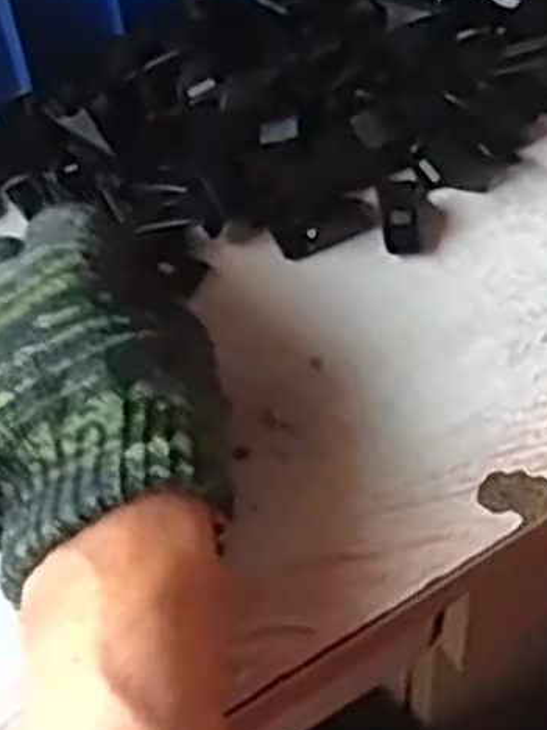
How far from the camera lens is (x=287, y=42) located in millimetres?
496

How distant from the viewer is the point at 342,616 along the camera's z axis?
0.382 metres

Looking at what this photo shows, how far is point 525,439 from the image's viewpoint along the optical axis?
41.5 cm

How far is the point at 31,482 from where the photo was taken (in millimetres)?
353

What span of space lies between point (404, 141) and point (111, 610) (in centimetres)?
24.5

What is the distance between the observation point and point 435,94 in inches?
19.26

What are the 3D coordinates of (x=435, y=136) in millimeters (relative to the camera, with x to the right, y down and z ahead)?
(69, -97, 478)

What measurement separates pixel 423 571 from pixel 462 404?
6.8 cm

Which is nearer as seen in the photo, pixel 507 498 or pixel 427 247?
pixel 507 498

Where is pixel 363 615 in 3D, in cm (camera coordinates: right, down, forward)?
(2.9, 7.9, 38.1)

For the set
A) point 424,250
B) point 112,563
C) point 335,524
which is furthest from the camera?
point 424,250

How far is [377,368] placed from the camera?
1.425 ft

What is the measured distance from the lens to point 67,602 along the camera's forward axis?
1.105ft

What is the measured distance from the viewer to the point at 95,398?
352 mm

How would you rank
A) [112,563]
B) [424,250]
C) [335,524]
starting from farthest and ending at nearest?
[424,250] → [335,524] → [112,563]

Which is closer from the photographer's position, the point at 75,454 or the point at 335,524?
the point at 75,454

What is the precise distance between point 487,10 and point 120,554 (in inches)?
12.31

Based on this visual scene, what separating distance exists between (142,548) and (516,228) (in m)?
0.219

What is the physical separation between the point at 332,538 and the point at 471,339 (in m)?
0.098

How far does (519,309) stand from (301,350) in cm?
8.6

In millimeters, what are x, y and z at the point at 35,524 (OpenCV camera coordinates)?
(-71, 47, 345)

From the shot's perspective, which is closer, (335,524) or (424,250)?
(335,524)

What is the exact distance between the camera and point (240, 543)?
0.397 metres
